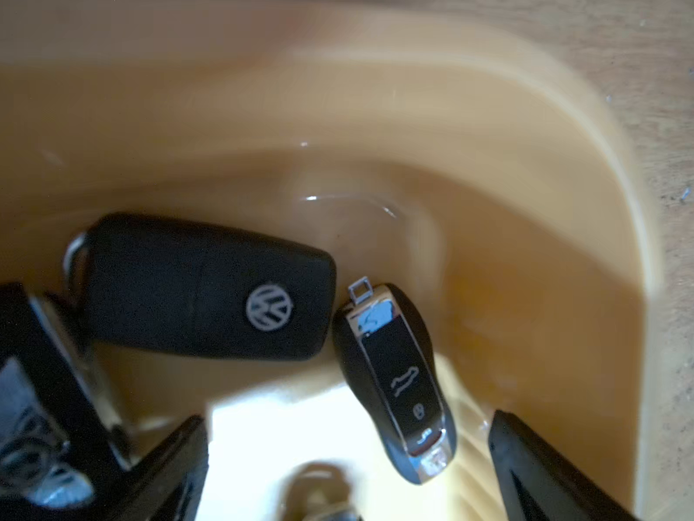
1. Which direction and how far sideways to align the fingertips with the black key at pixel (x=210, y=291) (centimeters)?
3.7 centimeters left
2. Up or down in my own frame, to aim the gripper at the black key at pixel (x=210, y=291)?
up
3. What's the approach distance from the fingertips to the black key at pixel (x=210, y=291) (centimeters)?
0.6 centimeters
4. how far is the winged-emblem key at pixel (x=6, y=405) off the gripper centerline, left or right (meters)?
0.079 meters left
